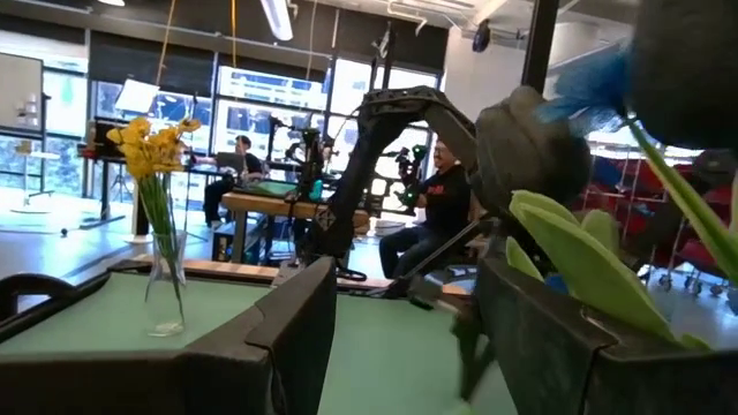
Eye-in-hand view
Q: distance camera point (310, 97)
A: That's 14.4 ft.
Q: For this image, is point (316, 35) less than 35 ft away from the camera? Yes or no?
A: yes
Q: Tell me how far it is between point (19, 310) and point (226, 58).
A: Just about 13.9 ft.
